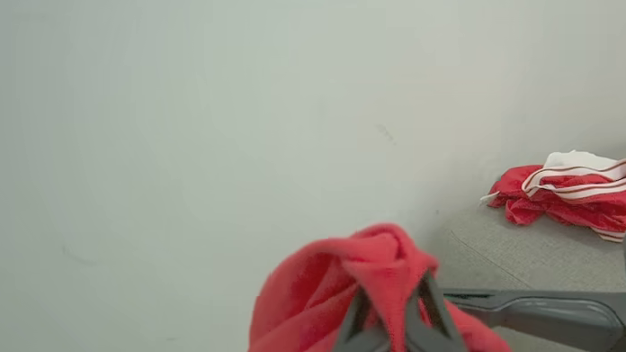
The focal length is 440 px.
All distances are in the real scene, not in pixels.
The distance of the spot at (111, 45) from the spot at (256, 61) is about 0.153 meters.
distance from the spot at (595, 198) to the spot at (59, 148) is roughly 0.609 meters
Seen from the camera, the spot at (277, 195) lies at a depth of 0.639 meters.
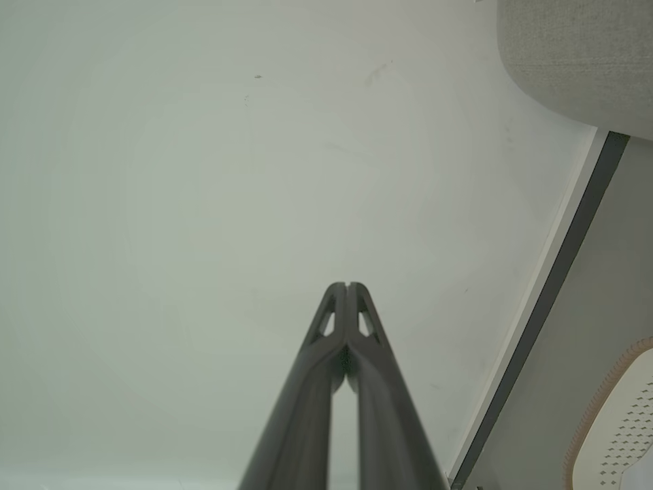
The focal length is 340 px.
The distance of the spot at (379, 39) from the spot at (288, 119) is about 0.168 meters.
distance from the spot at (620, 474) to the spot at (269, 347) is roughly 0.609 meters
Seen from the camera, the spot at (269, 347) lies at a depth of 0.693 meters.
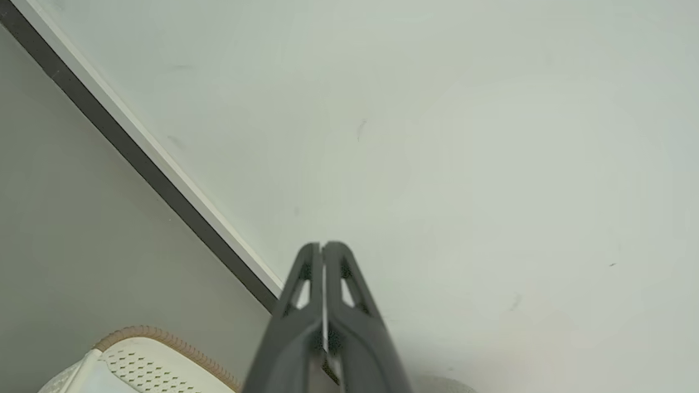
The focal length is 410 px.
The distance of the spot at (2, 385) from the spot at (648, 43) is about 0.834 meters.
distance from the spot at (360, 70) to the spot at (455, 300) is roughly 0.451 meters
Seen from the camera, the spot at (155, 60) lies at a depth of 0.576 meters.
